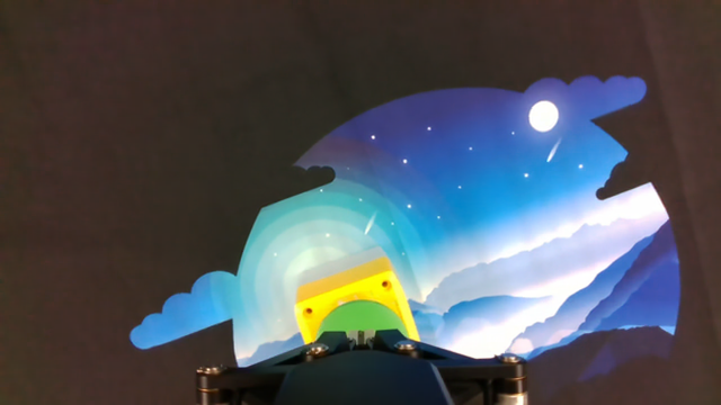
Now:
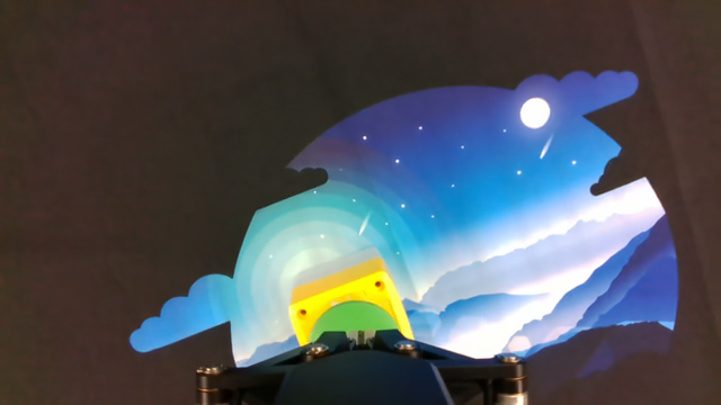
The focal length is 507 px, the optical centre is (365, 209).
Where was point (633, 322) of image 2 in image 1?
[635, 326]
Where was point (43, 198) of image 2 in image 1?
[46, 191]
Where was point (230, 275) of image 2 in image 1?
[234, 272]
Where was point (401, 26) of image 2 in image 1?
[412, 26]
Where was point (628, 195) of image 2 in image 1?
[633, 199]
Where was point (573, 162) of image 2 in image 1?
[580, 166]
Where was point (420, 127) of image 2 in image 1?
[429, 128]
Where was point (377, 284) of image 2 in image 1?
[384, 283]
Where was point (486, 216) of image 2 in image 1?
[491, 218]
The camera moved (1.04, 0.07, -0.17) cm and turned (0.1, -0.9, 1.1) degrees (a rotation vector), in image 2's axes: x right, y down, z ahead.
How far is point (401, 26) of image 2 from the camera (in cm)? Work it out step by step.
In image 1: (412, 26)
Lens distortion: small
With the camera's turn undone = (412, 26) rotated by (-0.1, 0.9, -1.1) degrees = (416, 26)
Disparity in x = 416 - 401 = 15 px
Pixels from centre = 416 - 365 = 51 px
Depth = (focal length * move right - pixels from centre * move ahead) / disparity = (507 * 1.04 - 51 * (-0.17)) / 15 = (527.28 - (-8.67)) / 15 = 535.95 / 15 = 35.7 cm
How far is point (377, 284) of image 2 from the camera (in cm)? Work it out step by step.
In image 1: (384, 283)
Lens distortion: small
With the camera's turn undone = (384, 283) rotated by (-0.1, 0.9, -1.1) degrees = (393, 284)
Disparity in x = 393 - 377 = 16 px
Pixels from centre = 393 - 365 = 28 px
Depth = (focal length * move right - pixels from centre * move ahead) / disparity = (507 * 1.04 - 28 * (-0.17)) / 16 = (527.28 - (-4.76)) / 16 = 532.04 / 16 = 33.3 cm
